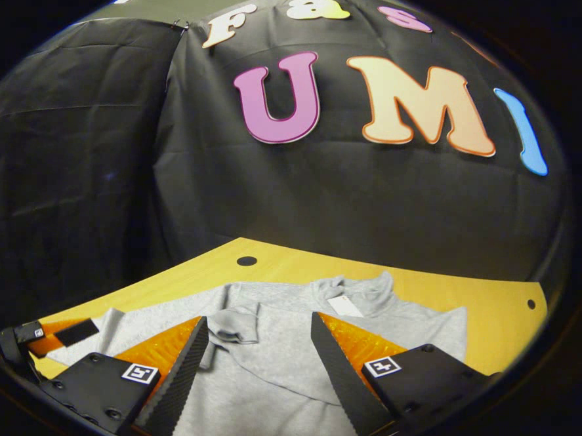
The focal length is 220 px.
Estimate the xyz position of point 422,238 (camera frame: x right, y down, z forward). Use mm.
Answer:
(343, 53, 460)

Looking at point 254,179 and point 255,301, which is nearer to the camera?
point 255,301

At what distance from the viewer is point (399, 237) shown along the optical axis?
1.605 feet

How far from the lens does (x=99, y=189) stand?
0.560 meters

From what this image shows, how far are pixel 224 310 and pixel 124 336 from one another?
189 mm

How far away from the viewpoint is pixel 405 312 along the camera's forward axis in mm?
315

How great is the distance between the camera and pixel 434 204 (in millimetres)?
427

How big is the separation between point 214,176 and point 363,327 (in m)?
0.658

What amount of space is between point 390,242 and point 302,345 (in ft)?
1.225

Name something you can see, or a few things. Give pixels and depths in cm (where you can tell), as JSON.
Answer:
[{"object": "garment", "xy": [277, 385]}, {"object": "white label", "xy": [346, 306], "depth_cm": 34.4}]

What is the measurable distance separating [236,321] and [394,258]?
431mm

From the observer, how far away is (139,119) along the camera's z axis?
0.615m

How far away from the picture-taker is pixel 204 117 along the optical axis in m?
0.607

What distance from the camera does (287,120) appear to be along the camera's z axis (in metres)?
0.515

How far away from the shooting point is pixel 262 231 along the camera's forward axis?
0.666 meters

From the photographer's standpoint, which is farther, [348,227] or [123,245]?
[123,245]

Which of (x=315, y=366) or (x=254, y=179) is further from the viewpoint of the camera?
(x=254, y=179)

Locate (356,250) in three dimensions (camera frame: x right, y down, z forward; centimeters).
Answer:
(18.2, 9.7, 55.1)
